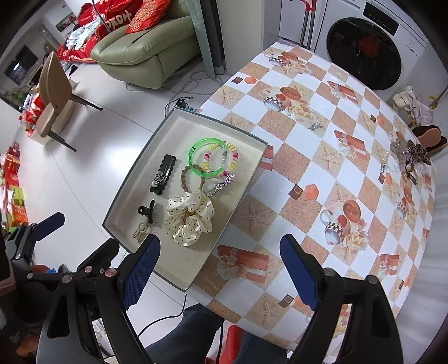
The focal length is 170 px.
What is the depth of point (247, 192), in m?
0.31
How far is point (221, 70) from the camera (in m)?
1.01
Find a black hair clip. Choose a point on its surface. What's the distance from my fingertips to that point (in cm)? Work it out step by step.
Where the fingertips would meet: pixel (220, 238), depth ≈ 12.9 cm
Black hair clip: pixel (162, 176), depth ≈ 31.5 cm
Ahead = object depth − fingertip depth = 31.5 − 12.9 = 18.6 cm
Right of the fingertips ≈ -10.9 cm
Down from the fingertips ≈ -6.5 cm
Distance = √(ahead² + right² + down²) = √(18.6² + (-10.9)² + (-6.5)²) = 22.5 cm
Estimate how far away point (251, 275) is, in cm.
27.5
